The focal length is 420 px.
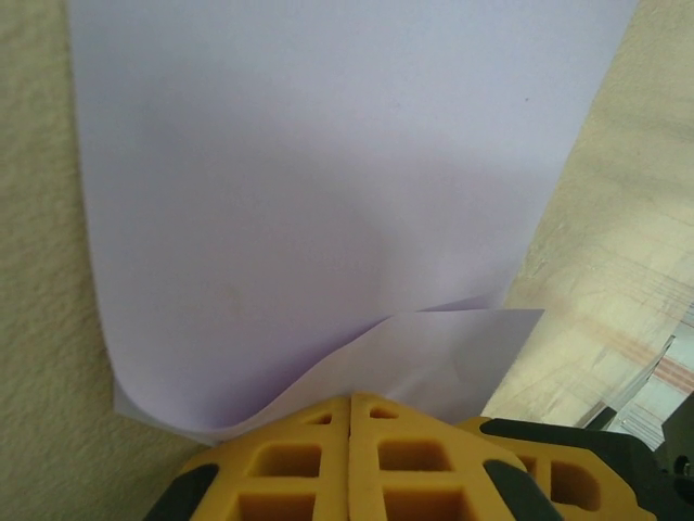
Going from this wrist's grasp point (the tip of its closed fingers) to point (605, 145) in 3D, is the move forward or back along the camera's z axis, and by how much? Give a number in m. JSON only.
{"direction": "forward", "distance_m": 0.025}

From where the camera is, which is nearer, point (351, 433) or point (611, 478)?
point (351, 433)

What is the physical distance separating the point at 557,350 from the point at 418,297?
0.446ft

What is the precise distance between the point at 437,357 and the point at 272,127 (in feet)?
0.257

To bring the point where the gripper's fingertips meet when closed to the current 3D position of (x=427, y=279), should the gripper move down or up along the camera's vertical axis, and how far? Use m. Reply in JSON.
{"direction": "up", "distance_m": 0.030}

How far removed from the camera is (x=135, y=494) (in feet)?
0.217

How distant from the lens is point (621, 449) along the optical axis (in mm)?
100

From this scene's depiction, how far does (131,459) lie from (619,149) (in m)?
0.146

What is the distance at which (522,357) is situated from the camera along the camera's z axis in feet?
0.536

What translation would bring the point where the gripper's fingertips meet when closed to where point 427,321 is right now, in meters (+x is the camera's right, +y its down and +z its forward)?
(0.019, -0.020, 0.004)

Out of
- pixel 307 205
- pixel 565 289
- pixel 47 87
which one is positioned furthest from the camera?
pixel 565 289

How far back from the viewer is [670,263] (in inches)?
10.89

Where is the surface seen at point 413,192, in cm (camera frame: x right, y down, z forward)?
(1.3, -1.2, 7.5)

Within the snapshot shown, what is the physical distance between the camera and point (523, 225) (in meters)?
0.109

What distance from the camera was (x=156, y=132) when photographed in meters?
0.044

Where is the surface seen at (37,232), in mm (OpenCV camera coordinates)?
(-30, -2, 41)

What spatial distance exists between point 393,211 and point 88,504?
65 millimetres

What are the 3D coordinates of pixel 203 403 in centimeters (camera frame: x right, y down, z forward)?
(-2.2, 2.3, 6.6)

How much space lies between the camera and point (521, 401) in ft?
0.633

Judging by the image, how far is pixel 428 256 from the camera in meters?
0.087

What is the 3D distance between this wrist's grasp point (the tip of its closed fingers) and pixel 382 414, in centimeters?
1.4

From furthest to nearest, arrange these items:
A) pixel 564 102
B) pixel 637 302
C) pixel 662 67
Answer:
pixel 637 302 → pixel 662 67 → pixel 564 102

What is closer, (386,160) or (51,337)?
(51,337)

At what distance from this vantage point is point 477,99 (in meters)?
0.075

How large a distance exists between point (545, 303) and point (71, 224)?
0.489ft

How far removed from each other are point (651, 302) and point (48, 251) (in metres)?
0.365

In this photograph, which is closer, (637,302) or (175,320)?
(175,320)
